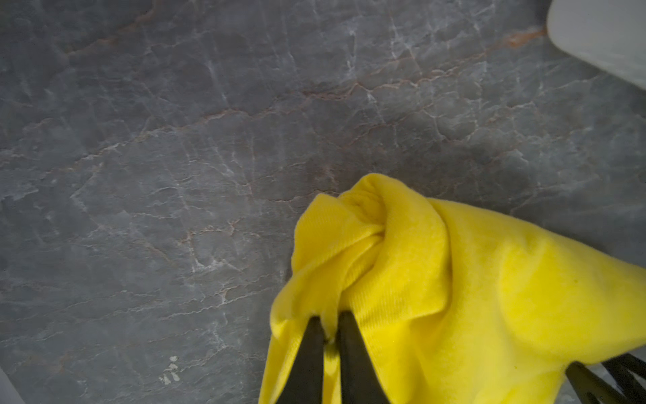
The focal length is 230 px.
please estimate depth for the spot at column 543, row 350 4.9 inches
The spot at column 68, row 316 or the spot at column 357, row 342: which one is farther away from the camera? the spot at column 68, row 316
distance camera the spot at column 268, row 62 4.9 inches
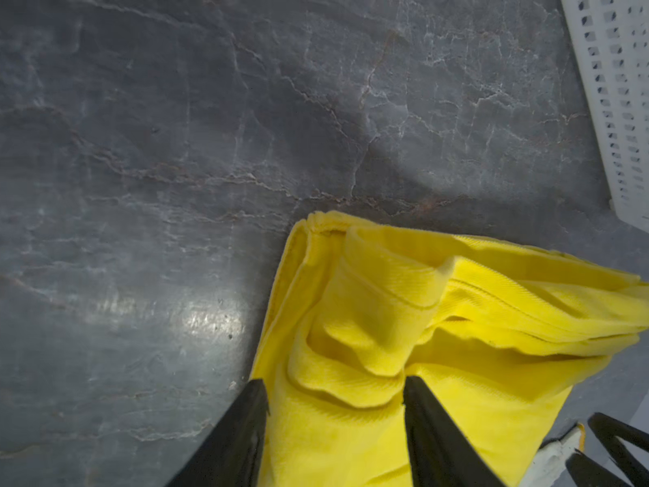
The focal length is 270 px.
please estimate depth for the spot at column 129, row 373 6.0 inches
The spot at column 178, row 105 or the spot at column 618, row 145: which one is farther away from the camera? the spot at column 618, row 145
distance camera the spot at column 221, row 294 6.2 inches
